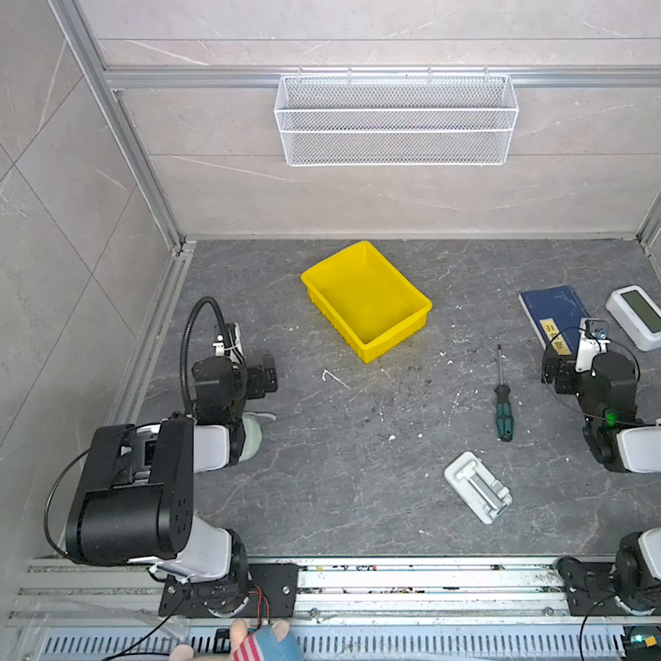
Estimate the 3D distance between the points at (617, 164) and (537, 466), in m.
0.684
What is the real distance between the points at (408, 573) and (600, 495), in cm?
35.1
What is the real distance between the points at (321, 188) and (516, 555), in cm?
84.7
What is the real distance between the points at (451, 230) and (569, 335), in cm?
40.0
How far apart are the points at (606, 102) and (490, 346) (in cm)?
55.2
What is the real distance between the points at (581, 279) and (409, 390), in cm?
50.0
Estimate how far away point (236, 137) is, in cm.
105.3
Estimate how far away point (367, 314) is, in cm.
108.3
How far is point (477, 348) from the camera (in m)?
1.035
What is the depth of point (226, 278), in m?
1.161
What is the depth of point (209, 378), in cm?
71.8
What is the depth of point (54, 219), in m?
0.826
